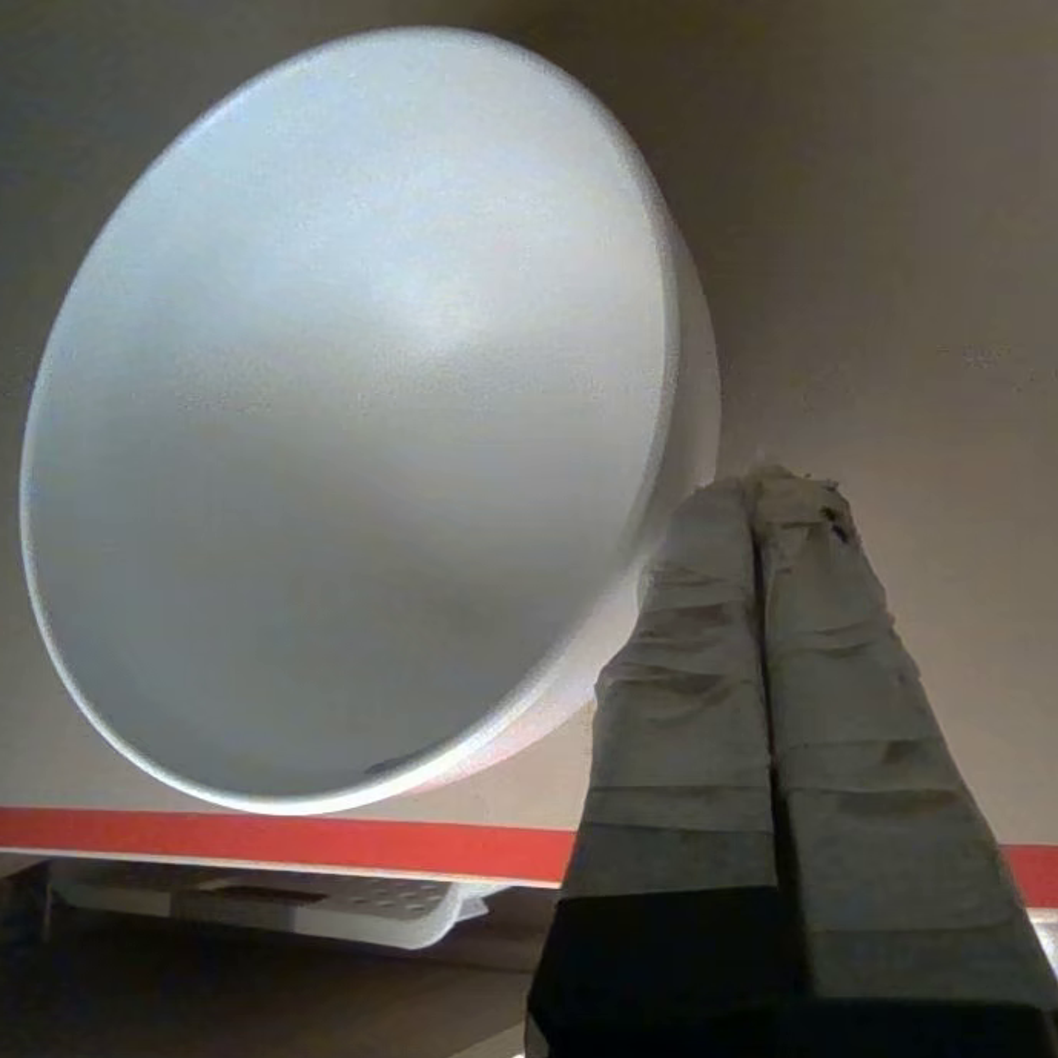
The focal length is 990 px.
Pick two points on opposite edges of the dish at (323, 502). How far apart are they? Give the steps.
Physical span ≈ 11.6 cm
Opposite edges: (169, 786), (560, 70)
Span in the image = √((560 − 169)² + (786 − 70)²) = 816 px
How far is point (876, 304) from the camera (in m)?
0.18
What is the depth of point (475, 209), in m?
0.17
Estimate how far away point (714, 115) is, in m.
0.20
